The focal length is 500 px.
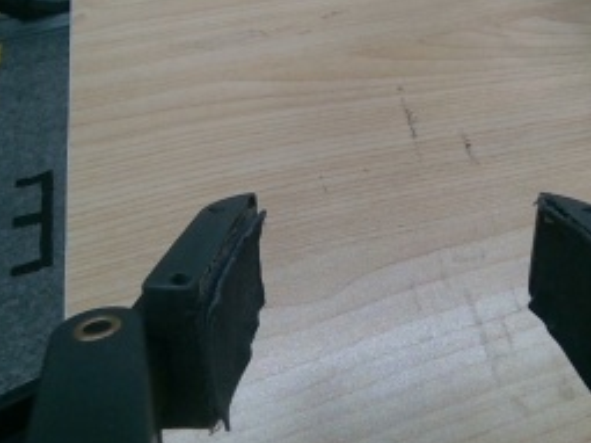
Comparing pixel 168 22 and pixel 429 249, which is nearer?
pixel 429 249

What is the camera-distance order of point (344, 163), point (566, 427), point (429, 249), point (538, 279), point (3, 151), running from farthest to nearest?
point (3, 151), point (344, 163), point (429, 249), point (566, 427), point (538, 279)

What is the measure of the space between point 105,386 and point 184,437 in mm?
126

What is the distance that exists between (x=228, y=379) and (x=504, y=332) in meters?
0.123

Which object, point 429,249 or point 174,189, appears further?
point 174,189

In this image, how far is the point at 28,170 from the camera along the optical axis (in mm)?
978

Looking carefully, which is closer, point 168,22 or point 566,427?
point 566,427

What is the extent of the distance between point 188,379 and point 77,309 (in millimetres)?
140

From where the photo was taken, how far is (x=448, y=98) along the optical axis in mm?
220

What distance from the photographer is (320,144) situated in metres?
0.217

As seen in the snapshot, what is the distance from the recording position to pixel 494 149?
0.205 meters

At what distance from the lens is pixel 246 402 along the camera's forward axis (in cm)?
17.5

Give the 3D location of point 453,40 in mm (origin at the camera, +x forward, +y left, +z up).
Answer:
(234, -77, 88)

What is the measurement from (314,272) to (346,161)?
51 mm

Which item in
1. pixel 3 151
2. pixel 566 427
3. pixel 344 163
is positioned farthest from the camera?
pixel 3 151

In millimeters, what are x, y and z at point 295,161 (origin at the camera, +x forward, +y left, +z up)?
(215, -1, 26)

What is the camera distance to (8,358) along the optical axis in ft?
2.718

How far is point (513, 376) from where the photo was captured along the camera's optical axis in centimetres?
16.6

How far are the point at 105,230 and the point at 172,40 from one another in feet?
0.344

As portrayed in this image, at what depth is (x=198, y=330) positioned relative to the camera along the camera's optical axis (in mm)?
73

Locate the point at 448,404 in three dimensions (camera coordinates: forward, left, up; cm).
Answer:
(16.5, -5.1, -6.1)

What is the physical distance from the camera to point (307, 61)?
239 mm

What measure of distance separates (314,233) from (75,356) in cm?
13.9
